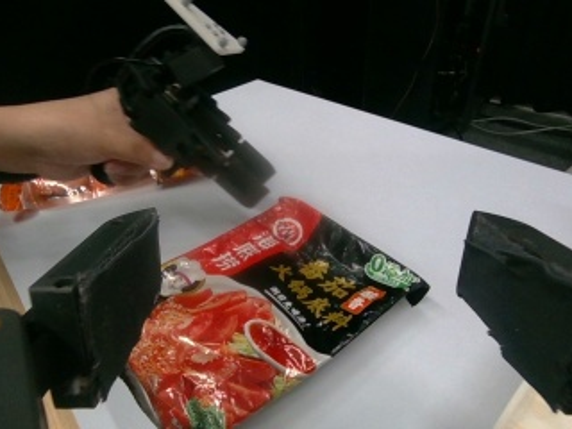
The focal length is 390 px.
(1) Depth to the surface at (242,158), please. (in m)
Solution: 0.313 meters.
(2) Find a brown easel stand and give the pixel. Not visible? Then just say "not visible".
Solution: not visible
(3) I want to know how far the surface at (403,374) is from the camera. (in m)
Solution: 0.254 meters.
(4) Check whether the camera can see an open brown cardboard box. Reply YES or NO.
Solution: NO.
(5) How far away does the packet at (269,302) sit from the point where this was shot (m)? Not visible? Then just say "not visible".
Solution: 0.275 meters.
